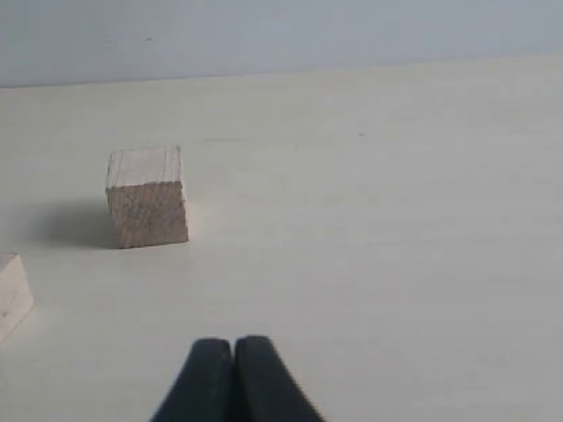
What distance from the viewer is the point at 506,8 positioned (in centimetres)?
66.2

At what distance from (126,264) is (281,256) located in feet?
0.334

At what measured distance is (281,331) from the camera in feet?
1.250

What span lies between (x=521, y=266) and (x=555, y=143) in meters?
0.162

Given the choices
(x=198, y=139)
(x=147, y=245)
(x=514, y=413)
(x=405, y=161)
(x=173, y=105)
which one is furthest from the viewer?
(x=173, y=105)

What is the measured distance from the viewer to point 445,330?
38.0 centimetres

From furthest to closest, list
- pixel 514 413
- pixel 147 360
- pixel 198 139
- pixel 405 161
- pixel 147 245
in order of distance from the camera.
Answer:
1. pixel 198 139
2. pixel 405 161
3. pixel 147 245
4. pixel 147 360
5. pixel 514 413

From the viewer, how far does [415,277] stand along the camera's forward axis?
416 mm

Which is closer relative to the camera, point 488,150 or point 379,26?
point 488,150

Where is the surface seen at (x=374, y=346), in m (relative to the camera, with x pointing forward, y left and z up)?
(0.370, -0.050, -0.073)

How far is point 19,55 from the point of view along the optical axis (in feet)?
2.212

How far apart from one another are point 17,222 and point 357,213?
0.808 feet

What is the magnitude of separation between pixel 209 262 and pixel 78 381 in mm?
116

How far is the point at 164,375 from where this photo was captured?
35.6 centimetres

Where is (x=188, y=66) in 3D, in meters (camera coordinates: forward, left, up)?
(0.685, 0.095, 0.150)

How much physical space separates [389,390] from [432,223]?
148 mm

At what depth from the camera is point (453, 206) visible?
0.477m

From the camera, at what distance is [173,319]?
0.390m

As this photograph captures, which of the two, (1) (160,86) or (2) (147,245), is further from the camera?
(1) (160,86)

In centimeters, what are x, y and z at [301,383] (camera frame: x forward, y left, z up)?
(35.0, -1.0, -8.9)

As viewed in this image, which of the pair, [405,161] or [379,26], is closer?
[405,161]

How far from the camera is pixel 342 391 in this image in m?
0.345

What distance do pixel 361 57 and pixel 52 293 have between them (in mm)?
409
